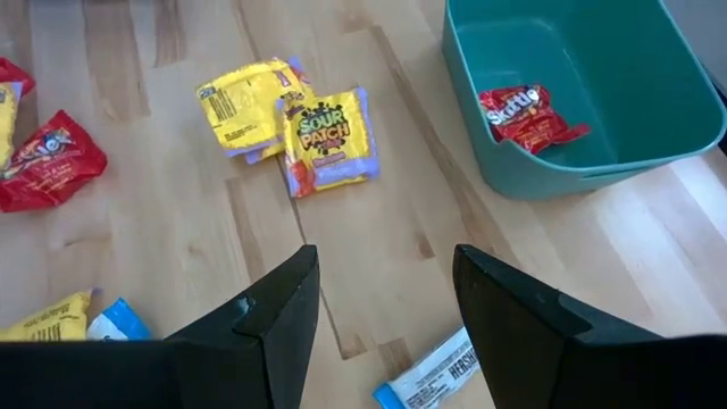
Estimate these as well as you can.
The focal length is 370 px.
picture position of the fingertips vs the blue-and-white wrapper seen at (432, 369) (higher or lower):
Higher
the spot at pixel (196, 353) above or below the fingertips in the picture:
Below
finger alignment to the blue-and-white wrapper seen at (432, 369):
Right: 3.3 cm, then down: 12.4 cm
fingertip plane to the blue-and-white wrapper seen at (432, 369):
8.4 cm
